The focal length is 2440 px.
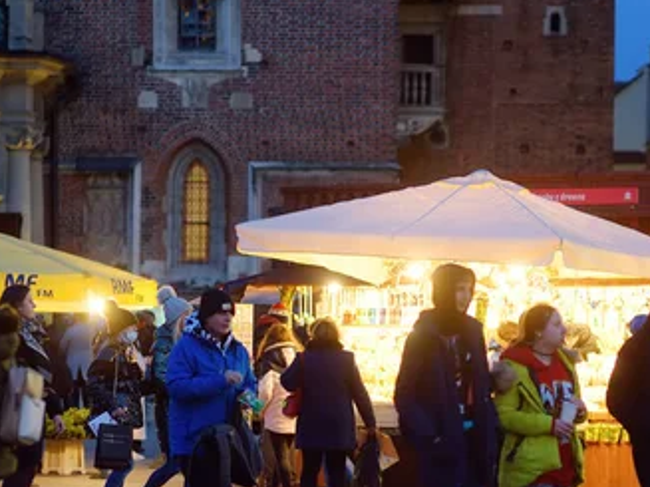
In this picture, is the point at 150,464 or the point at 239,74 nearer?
the point at 150,464

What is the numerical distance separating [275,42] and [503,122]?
22.0 feet

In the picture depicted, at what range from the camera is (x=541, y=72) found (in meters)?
44.6

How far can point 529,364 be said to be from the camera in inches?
506

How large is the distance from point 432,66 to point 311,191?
60.4 ft

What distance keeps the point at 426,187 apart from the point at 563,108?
84.0 ft

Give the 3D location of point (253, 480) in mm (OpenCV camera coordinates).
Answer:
(-427, 1414, 14607)

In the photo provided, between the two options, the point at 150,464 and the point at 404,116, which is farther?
the point at 404,116

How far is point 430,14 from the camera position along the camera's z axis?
44.6 m

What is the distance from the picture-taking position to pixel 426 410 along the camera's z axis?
12.6 meters

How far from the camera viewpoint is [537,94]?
44.5 metres

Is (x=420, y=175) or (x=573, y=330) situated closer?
(x=573, y=330)

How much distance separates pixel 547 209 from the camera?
18.6 metres

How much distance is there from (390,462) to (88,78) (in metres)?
20.0

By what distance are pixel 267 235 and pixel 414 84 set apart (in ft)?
85.2

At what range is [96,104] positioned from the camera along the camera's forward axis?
39368 millimetres

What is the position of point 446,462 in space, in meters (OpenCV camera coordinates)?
(0.63, 1.13, 12.56)

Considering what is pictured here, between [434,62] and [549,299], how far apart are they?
22.4 m

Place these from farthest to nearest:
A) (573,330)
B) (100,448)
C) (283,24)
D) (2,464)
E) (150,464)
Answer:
(283,24) → (150,464) → (573,330) → (100,448) → (2,464)

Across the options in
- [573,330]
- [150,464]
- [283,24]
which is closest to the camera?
[573,330]

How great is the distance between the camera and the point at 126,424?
18.2 meters

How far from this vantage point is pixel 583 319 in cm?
2267

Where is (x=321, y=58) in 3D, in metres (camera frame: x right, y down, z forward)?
(-0.06, -2.97, 39.16)
